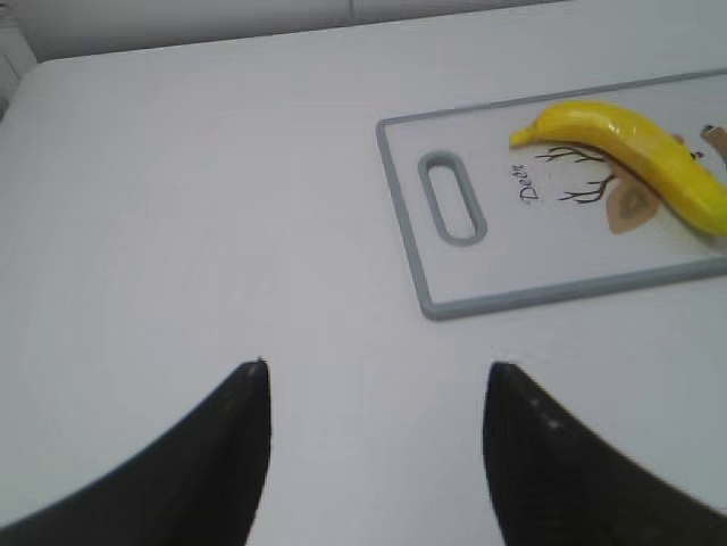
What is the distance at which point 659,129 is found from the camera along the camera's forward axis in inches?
17.99

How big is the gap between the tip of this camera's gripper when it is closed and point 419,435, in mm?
245

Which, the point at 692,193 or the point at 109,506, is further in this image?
the point at 692,193

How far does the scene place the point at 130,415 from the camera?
1.215 feet

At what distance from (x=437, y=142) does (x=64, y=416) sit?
367 mm

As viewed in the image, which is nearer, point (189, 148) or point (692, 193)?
point (692, 193)

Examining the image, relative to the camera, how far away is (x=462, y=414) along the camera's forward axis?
357 millimetres

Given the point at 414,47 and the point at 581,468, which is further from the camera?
the point at 414,47

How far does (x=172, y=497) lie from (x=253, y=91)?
1.853ft

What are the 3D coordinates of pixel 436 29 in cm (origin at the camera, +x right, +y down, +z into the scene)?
(8.0, -26.0, 64.0)

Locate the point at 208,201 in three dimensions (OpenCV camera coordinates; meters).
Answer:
(-0.139, -0.048, 0.491)

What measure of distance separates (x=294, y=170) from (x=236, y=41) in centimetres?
23.9

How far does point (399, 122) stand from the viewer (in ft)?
1.75

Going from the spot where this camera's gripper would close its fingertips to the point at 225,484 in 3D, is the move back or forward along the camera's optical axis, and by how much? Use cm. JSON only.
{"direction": "back", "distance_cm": 3.1}

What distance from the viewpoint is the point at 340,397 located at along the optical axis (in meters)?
0.37

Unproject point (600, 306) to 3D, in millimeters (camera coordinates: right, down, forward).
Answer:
(167, 36, 400)

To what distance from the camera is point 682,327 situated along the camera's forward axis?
38.6cm

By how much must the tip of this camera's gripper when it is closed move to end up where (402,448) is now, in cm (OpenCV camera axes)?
(2.0, 8.6, 22.6)

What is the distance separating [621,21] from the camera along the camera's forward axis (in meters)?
0.62

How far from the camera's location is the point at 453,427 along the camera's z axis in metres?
0.35

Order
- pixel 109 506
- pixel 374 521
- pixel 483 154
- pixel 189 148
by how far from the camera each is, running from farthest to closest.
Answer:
pixel 189 148
pixel 483 154
pixel 374 521
pixel 109 506

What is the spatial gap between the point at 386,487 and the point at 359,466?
0.02 meters

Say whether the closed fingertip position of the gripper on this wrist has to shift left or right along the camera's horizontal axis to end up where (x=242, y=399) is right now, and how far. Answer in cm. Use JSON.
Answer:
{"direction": "left", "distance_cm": 2.4}

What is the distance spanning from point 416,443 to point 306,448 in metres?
0.07

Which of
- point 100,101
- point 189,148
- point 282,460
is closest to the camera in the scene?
point 282,460

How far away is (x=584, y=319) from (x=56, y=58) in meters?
0.67

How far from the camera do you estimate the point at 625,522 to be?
6.5 cm
